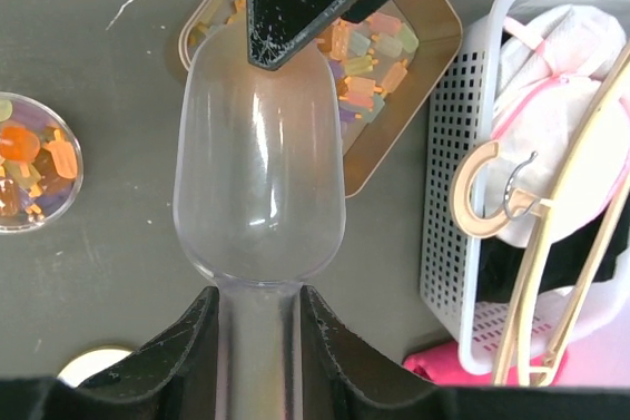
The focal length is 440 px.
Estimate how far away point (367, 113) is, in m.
0.407
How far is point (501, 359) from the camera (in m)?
0.416
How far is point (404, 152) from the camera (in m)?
0.445
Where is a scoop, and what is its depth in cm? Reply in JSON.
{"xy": [259, 202], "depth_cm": 12.8}
